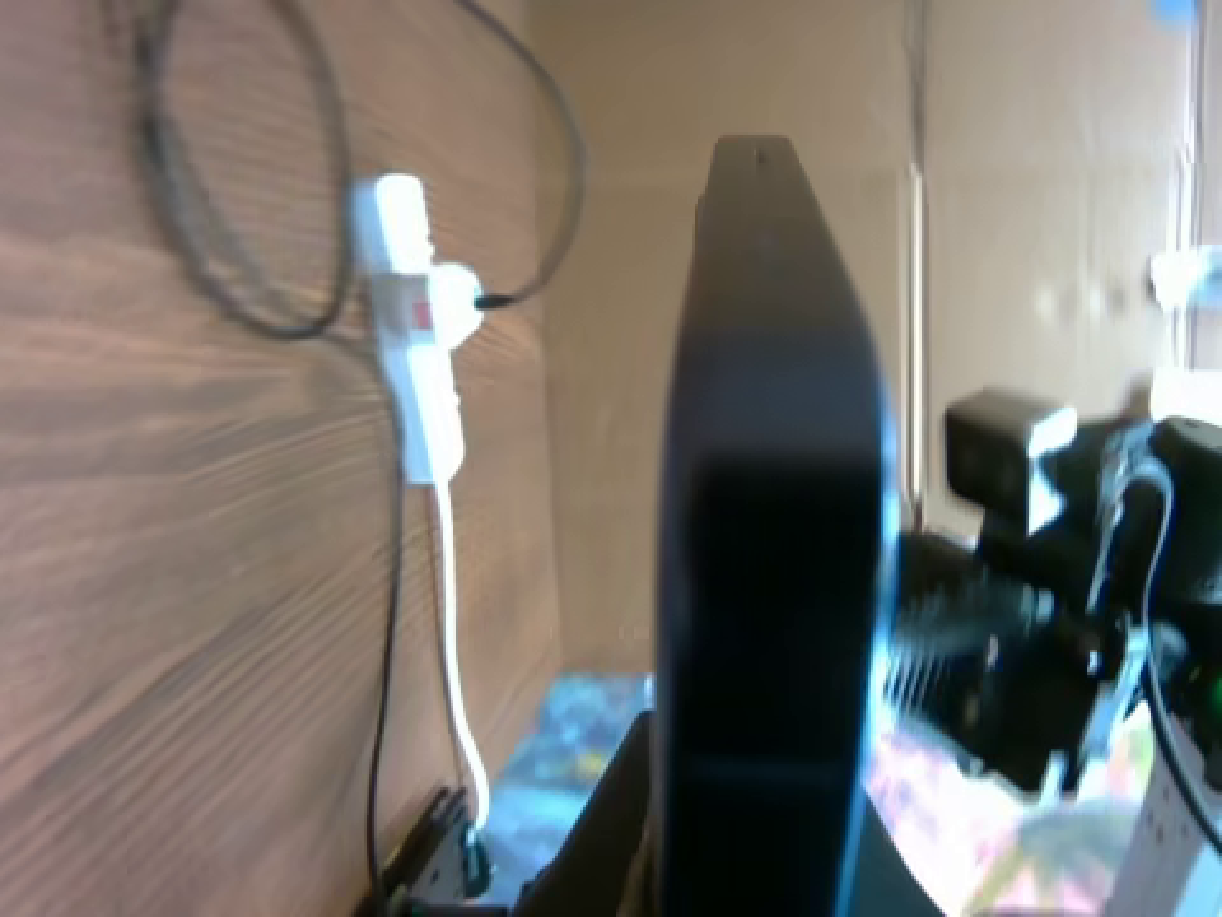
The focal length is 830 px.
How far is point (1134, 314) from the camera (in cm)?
96.0
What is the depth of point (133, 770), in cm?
31.7
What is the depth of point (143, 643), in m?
0.32
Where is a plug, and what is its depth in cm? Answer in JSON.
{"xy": [423, 291], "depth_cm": 51.2}
